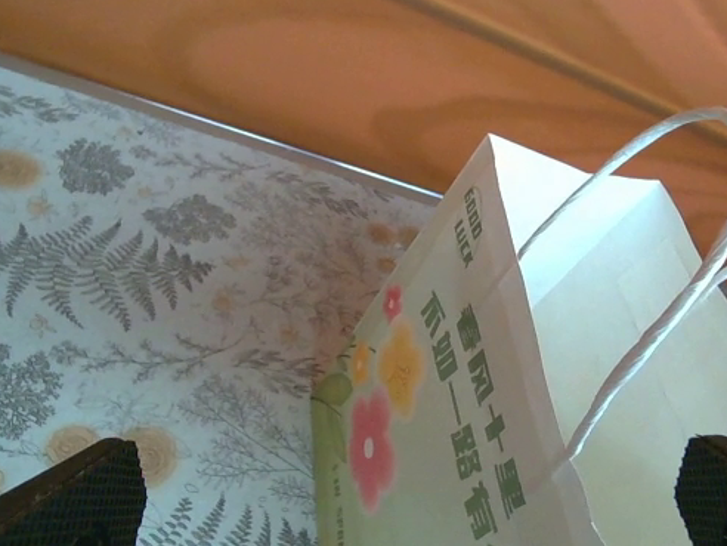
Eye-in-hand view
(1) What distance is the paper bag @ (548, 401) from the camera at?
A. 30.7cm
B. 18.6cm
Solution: B. 18.6cm
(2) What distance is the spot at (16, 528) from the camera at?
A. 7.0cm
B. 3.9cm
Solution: A. 7.0cm
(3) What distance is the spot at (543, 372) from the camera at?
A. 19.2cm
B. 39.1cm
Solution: A. 19.2cm
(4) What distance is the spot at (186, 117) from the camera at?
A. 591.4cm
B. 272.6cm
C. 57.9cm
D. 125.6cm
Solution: C. 57.9cm
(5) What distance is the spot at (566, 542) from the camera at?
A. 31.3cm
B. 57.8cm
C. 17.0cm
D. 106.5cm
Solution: C. 17.0cm
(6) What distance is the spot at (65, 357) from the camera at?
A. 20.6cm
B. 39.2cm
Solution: B. 39.2cm
